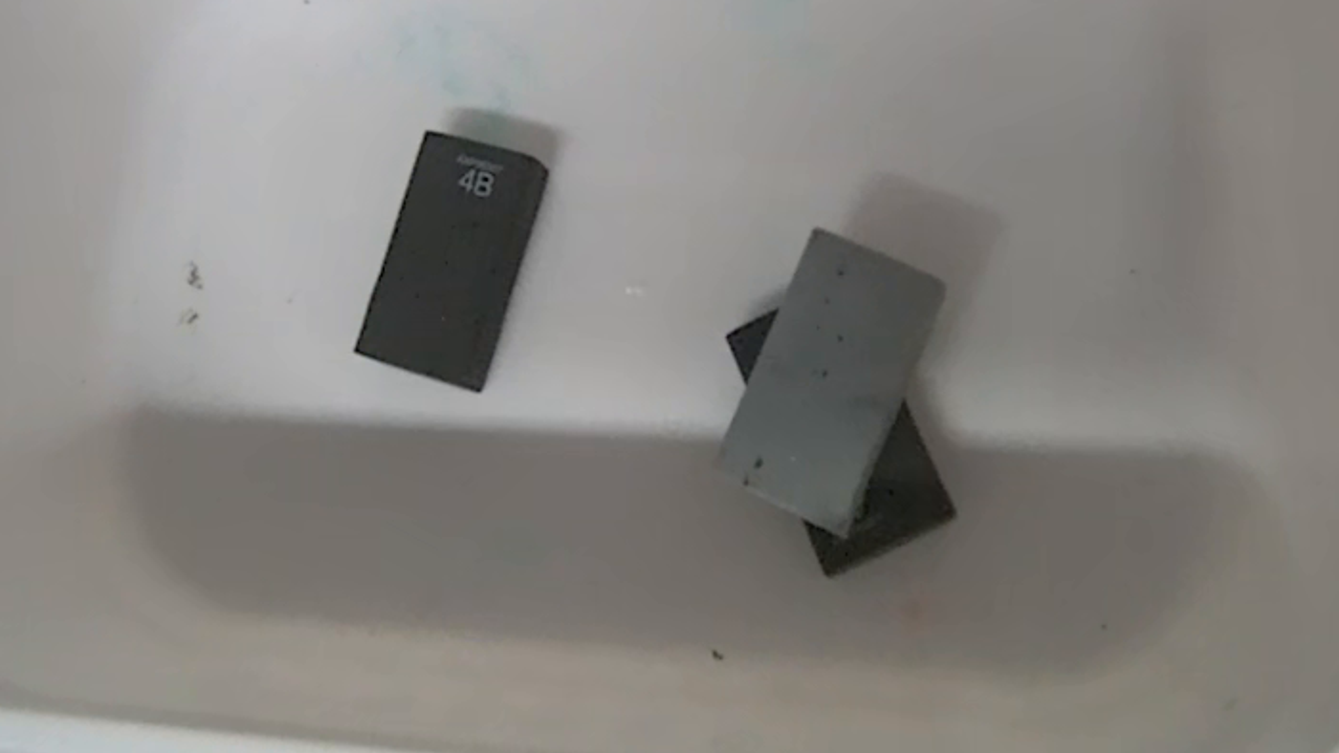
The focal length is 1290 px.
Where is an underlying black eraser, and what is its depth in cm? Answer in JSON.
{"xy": [875, 515], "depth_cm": 22.4}
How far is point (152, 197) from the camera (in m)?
0.277
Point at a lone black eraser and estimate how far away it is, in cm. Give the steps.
Location: (448, 257)
Edge pixels: (417, 373), (491, 140)
Size in pixels = sqrt((491 - 417)**2 + (373 - 140)**2) = 244 px
Real size ~ 4.5 cm
Distance from the camera = focal length * real size / size in pixels = 1290 * 4.5 / 244 = 23.8 cm
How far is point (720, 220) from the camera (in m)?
0.250
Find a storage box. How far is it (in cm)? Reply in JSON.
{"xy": [6, 209], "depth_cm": 24.5}
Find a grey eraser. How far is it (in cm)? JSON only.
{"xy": [834, 369], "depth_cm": 22.0}
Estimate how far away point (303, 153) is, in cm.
27.4
